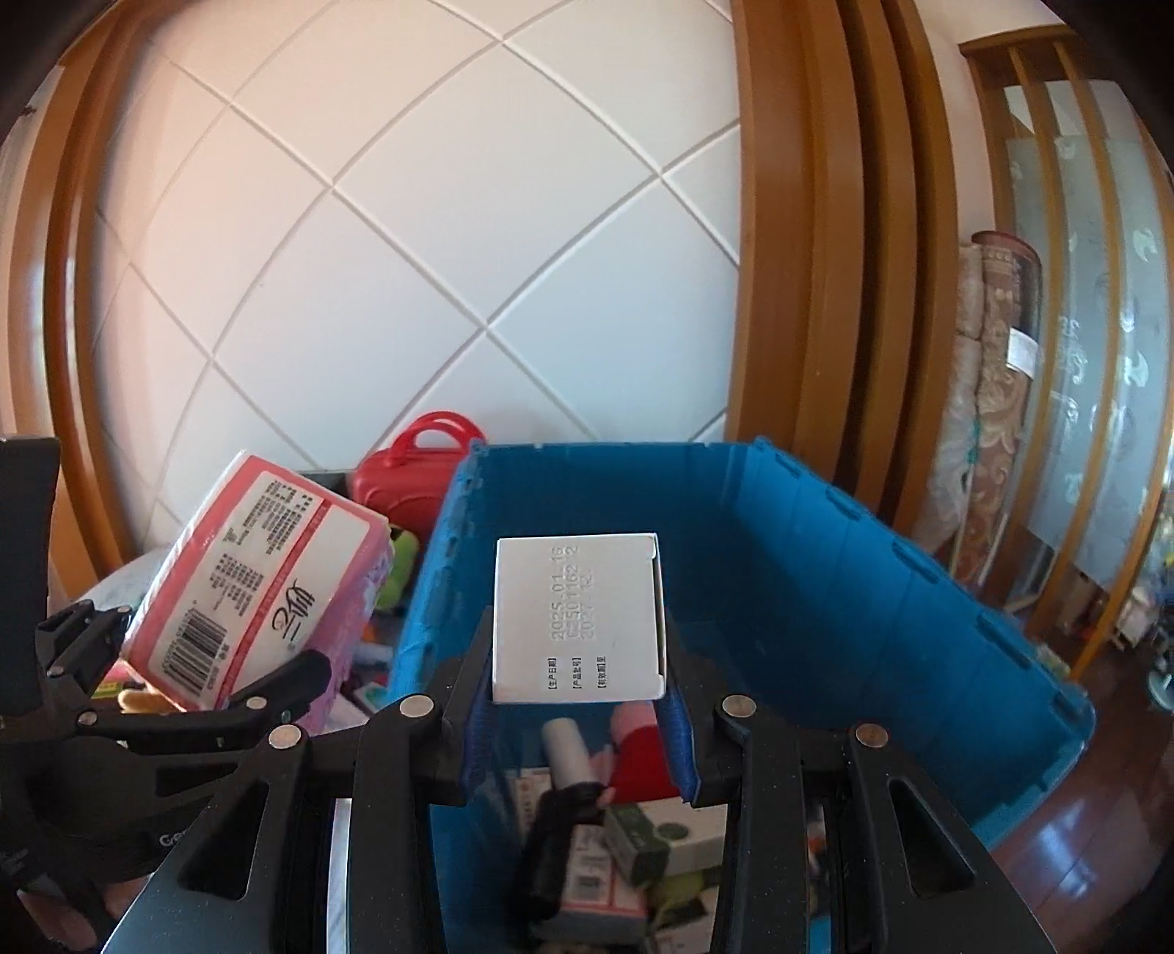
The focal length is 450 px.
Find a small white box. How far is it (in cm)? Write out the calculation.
Location: (580, 617)
Opposite edges: (494, 622), (663, 617)
Span in the image = √((663 - 494)² + (622 - 617)²) = 169 px
True span ≈ 3.4 cm
Distance = focal length · true span / span in the image = 450 · 3.4 / 169 = 9.1 cm
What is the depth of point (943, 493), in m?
0.715
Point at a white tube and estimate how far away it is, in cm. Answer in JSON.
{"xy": [569, 749], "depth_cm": 42.2}
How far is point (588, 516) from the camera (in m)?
0.590
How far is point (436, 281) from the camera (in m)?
0.660
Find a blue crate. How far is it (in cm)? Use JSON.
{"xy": [808, 588], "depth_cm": 44.3}
